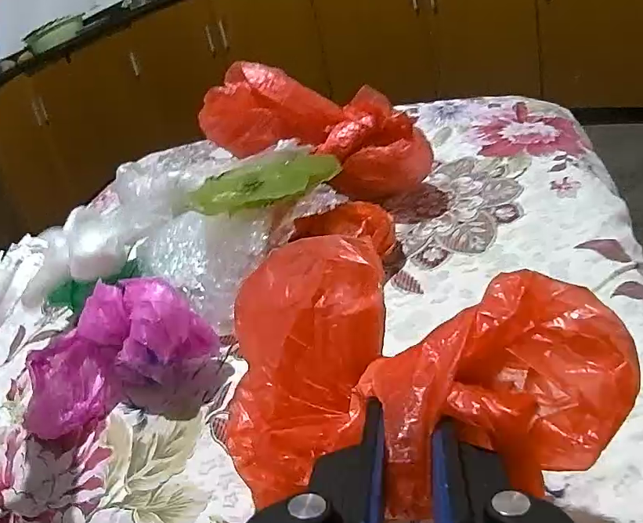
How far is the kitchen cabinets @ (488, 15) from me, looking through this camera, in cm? 139.0 centimeters
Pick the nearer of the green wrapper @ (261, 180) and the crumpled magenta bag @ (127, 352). The crumpled magenta bag
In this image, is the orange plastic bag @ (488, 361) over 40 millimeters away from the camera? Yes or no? Yes
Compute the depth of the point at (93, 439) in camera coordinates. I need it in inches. 9.2 inches
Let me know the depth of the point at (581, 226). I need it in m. 0.267 meters
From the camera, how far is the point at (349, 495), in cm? 8.0 centimeters
